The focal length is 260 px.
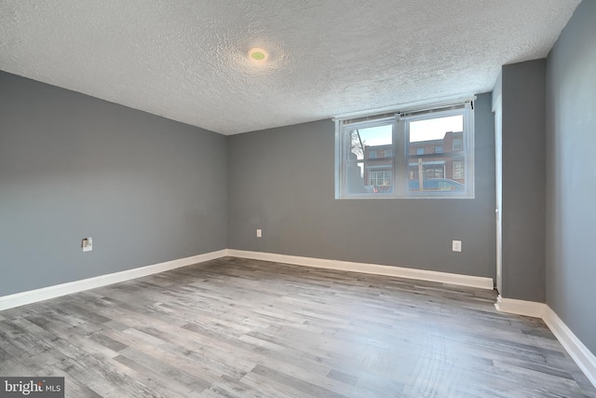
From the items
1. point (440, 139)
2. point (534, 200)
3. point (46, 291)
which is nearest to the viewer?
point (534, 200)

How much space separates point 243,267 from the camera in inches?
155

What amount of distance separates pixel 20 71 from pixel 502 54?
4.24 metres

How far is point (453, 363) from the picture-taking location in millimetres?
1598

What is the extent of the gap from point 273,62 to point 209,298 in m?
2.34

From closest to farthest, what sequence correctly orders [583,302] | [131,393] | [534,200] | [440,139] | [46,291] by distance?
[131,393] → [583,302] → [534,200] → [46,291] → [440,139]

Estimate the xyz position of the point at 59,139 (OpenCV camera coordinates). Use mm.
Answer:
(-2533, -632, 2783)

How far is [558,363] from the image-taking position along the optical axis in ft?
5.20

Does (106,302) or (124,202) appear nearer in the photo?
(106,302)

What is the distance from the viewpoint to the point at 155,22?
69.5 inches

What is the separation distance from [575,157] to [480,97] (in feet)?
5.35

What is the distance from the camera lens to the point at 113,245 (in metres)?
3.21

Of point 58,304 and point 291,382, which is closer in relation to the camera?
point 291,382

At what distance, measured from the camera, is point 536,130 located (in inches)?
87.0

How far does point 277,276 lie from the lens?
3496 mm

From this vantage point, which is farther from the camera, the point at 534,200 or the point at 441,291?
the point at 441,291

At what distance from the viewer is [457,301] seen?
101 inches

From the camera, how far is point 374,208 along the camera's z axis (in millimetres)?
3615

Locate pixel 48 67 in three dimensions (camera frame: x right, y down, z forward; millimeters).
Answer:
(-2228, -1174, 2348)

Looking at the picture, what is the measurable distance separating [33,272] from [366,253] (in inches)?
146

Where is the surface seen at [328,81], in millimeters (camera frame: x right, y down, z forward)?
(308, -1193, 2668)

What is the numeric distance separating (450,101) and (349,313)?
2.72m

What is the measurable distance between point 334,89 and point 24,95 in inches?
121
